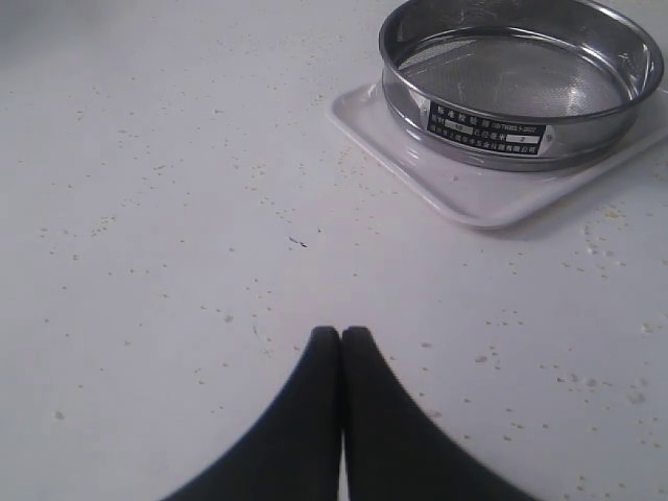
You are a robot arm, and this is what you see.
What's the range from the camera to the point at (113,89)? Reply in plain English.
Its depth is about 18.2 inches.

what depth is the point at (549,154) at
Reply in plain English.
13.4 inches or so.

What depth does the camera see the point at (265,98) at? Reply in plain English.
17.5 inches, roughly.

